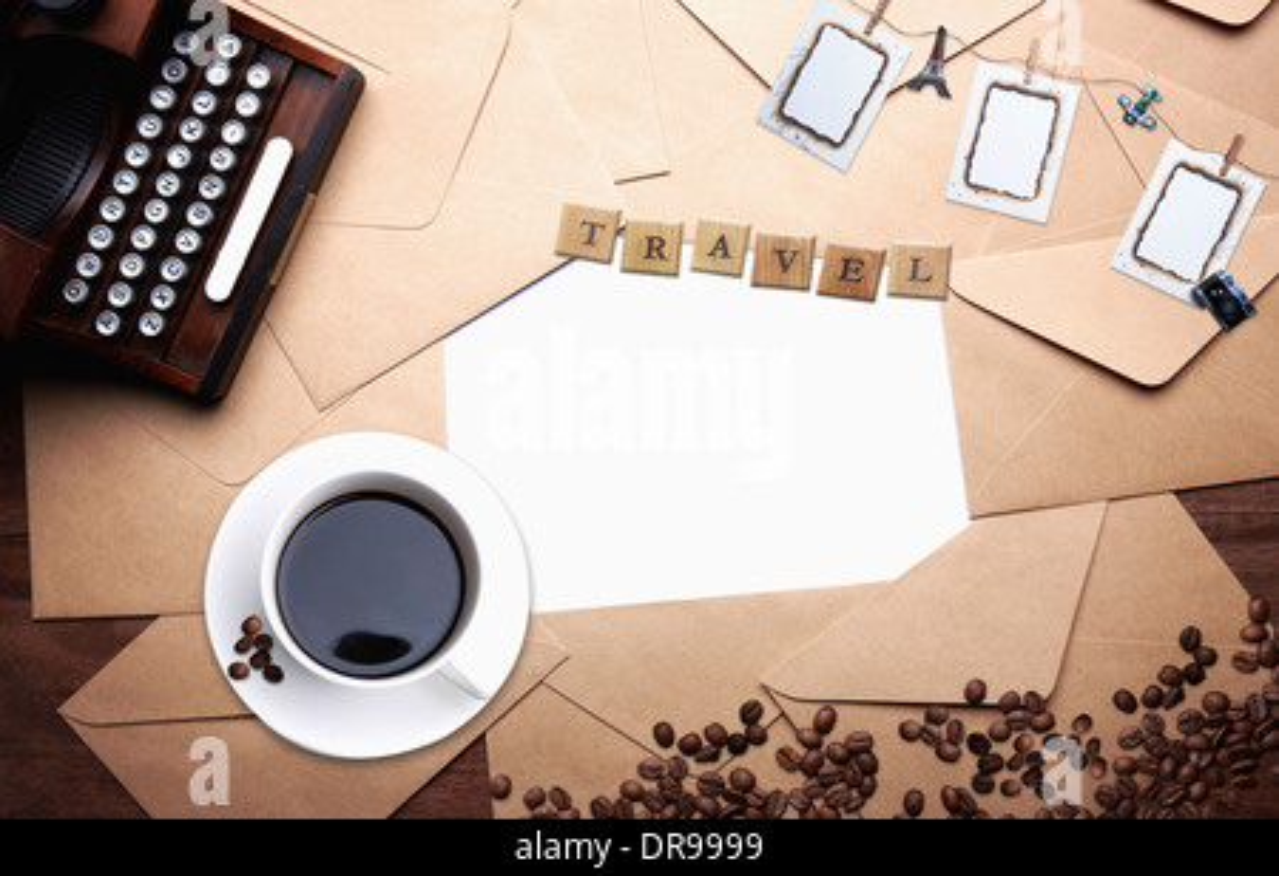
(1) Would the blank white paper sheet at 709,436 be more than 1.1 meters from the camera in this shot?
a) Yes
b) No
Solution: b
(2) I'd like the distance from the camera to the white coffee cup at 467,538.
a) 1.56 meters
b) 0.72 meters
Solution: b
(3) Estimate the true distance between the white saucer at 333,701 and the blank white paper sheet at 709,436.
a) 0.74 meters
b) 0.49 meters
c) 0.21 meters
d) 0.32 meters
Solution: c
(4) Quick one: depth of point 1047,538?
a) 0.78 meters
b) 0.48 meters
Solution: a
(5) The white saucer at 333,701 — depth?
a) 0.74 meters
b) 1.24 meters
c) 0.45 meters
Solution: a
